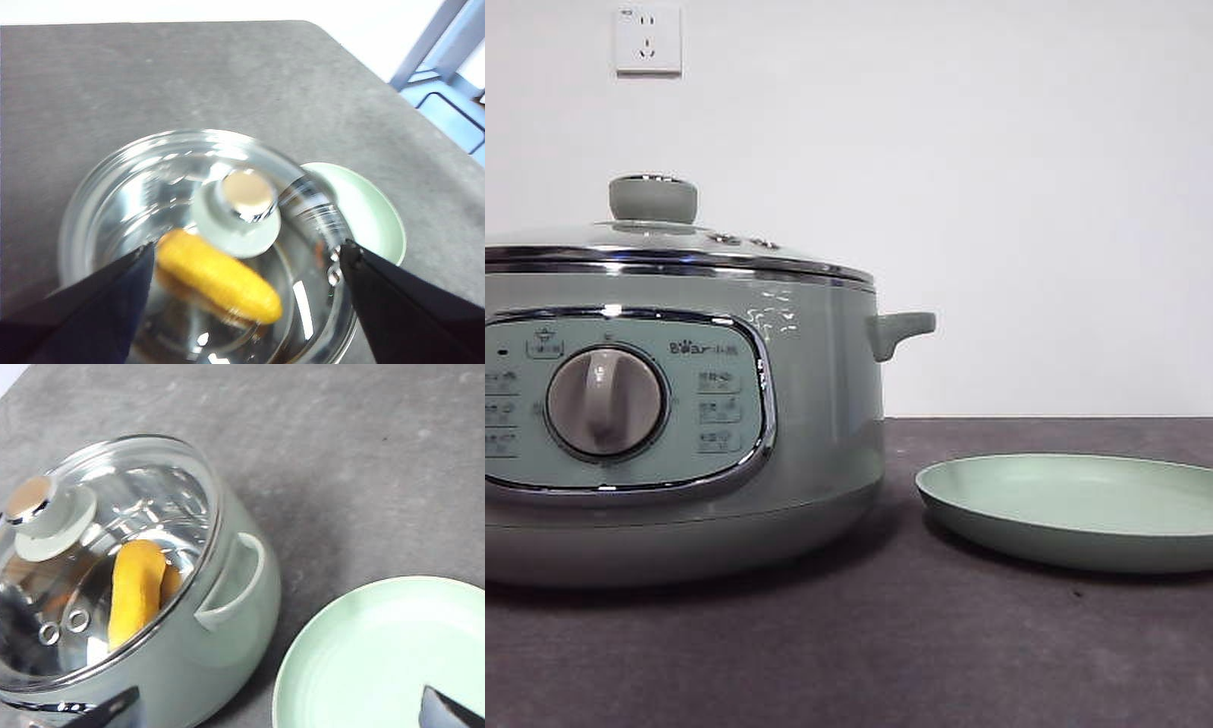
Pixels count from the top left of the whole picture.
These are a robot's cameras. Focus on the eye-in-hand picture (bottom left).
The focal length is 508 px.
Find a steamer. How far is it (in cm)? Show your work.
Position in the image: (194, 636)
Edges: (21, 484), (210, 715)
Size in the image = sqrt((210 - 21)^2 + (715 - 484)^2) = 298 px
True size ≈ 22.3 cm
Distance = focal length * true size / size in the image = 508 * 22.3 / 298 = 38.0 cm
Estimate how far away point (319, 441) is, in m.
0.573
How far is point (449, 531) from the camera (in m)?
0.447
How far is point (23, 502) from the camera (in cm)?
36.8
